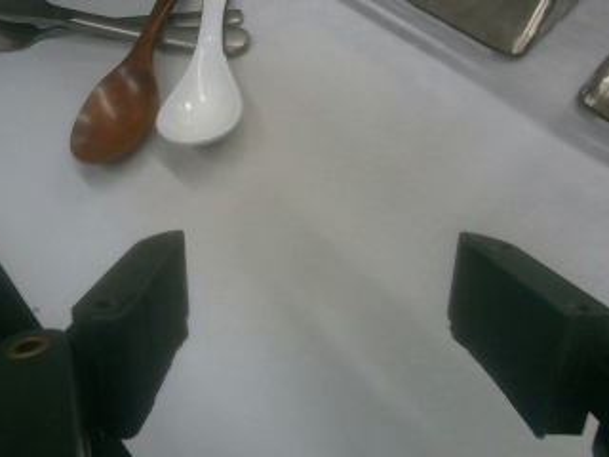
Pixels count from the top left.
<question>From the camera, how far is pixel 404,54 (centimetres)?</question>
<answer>Roughly 23.5 cm.</answer>
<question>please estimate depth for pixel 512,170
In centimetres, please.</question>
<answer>Its depth is about 20.4 cm.</answer>
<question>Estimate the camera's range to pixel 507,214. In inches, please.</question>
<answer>7.7 in from the camera.</answer>
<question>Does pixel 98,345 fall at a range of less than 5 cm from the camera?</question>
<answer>no</answer>
